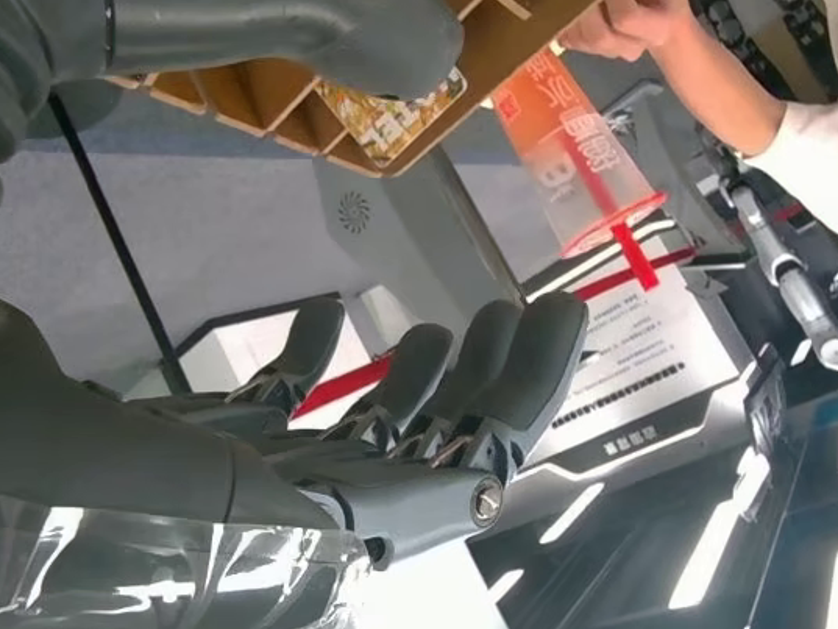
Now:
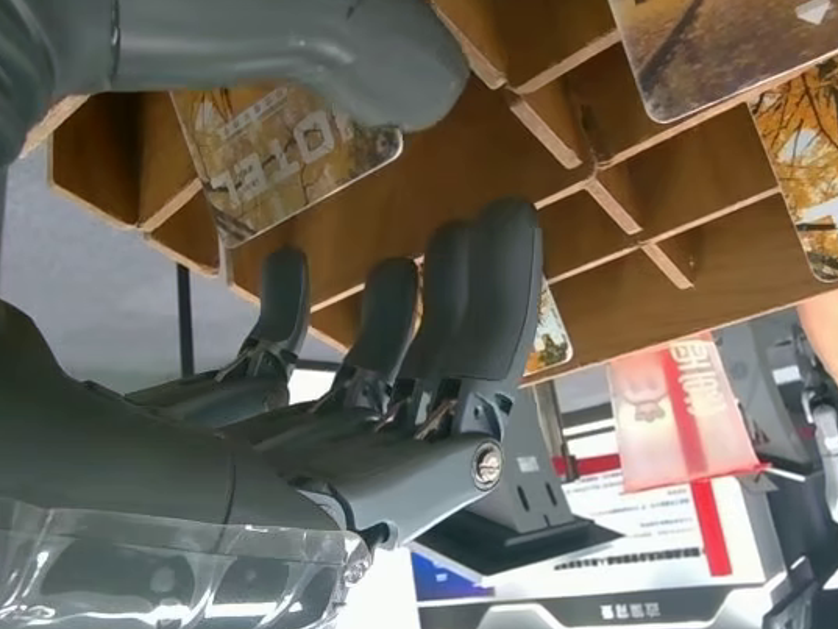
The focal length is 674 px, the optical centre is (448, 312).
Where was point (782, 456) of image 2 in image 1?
[720, 252]
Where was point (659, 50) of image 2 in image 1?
out of view
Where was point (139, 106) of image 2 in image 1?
hidden
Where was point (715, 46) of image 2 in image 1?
out of view
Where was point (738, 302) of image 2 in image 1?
[561, 11]
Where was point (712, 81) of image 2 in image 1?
out of view
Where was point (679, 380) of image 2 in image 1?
[578, 150]
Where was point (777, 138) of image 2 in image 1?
out of view
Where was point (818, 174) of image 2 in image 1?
out of view
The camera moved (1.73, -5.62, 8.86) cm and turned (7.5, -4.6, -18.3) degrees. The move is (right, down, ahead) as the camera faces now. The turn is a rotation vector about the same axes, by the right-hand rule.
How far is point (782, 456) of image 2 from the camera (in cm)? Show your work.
In image 1: (720, 252)
Lens distortion: small
Without the rotation = (720, 252) rotated by (-7.5, 4.6, 18.3) degrees = (777, 439)
Disparity in y = 439 - 456 = -17 px
Pixels from centre = 439 - 312 = 127 px
Depth = (focal length * move down - pixels from centre * move ahead) / disparity = (674 * (-5.62) - 127 * 8.86) / (-17) = (-3787.88 - 1125.22) / (-17) = -4913.1 / (-17) = 289.0 cm
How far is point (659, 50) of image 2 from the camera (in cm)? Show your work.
In image 1: out of view, so can't triangulate
Depth ~ 11.4 cm
